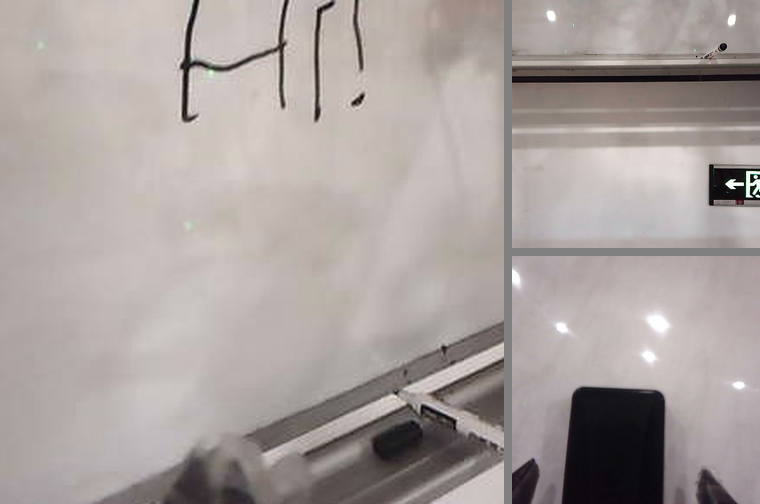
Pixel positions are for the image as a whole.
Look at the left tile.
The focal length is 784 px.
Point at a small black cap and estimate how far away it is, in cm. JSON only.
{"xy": [395, 438], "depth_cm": 52.3}
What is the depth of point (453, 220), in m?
0.529
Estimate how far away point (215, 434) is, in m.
0.470
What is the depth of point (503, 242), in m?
0.568
